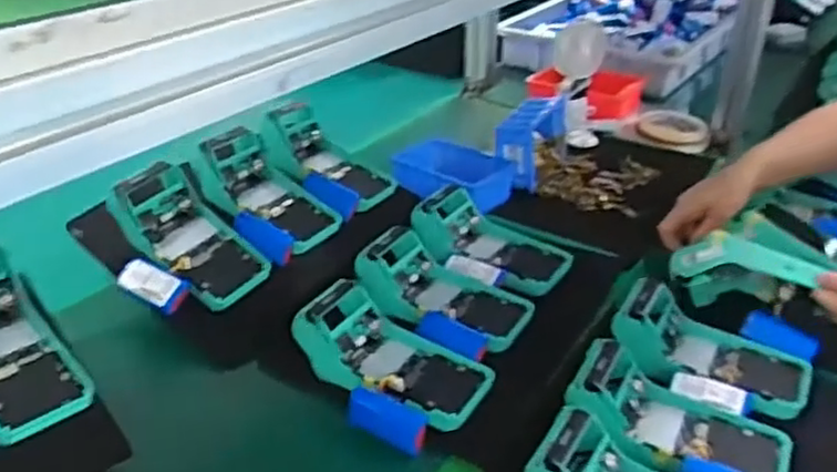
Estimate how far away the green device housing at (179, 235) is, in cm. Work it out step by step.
Endpoints: (128, 178), (241, 298)
Real size ≈ 17.2 cm
Apparent size = √((241 − 128)² + (298 − 178)²) = 165 px
Focal length ≈ 750 px
Depth = focal length × real size ÷ apparent size = 750 × 17.2 ÷ 165 = 78.2 cm
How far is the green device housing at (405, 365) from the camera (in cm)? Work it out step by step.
Endpoints: (302, 308), (469, 416)
Real size ≈ 17.6 cm
Apparent size = √((469 − 302)² + (416 − 308)²) = 199 px
Depth = focal length × real size ÷ apparent size = 750 × 17.6 ÷ 199 = 66.3 cm
